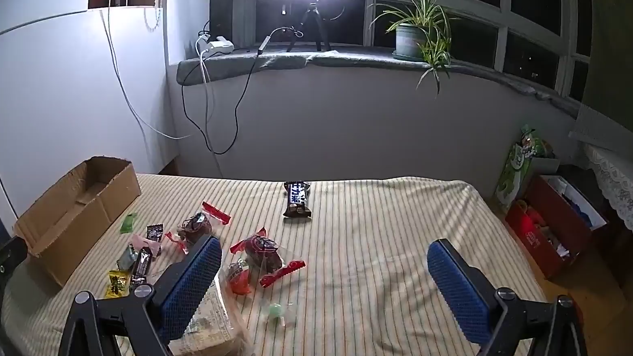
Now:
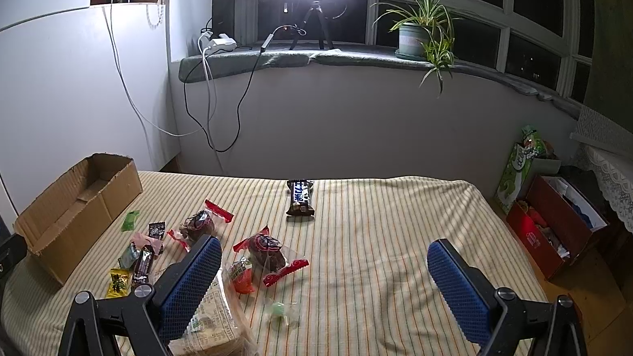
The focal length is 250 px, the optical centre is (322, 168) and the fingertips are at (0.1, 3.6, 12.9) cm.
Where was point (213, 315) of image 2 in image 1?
[209, 316]
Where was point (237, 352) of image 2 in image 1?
[233, 353]
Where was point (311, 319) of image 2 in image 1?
[307, 320]
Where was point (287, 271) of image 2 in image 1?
[284, 272]
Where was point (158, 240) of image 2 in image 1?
[156, 242]
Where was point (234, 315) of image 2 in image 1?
[231, 316]
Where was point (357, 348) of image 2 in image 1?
[354, 349]
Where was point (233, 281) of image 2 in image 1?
[230, 282]
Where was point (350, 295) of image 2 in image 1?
[347, 295]
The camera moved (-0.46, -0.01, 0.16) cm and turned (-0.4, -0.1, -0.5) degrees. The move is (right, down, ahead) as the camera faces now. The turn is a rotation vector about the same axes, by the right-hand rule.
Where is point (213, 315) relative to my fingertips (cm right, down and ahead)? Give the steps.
Match in image 1: (209, 316)
Lens distortion: too large to triangulate
Depth by eye ≈ 17.5 cm
Right of the camera ≈ -9.5 cm
Down from the camera ≈ 12.8 cm
From the fingertips = (right, down, depth) - fingertips = (-9.5, 12.8, 17.5) - (0.1, 3.6, 12.9) = (-9.6, 9.2, 4.6) cm
If I closed now, would that point be between the fingertips? no
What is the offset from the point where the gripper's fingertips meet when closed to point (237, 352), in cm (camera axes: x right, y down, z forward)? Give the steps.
Match in image 1: (233, 353)
Lens distortion: too large to triangulate
Depth by eye ≈ 16.6 cm
Right of the camera ≈ -7.5 cm
Down from the camera ≈ 16.3 cm
From the fingertips = (right, down, depth) - fingertips = (-7.5, 16.3, 16.6) - (0.1, 3.6, 12.9) = (-7.6, 12.7, 3.7) cm
If I closed now, would that point be between the fingertips? no
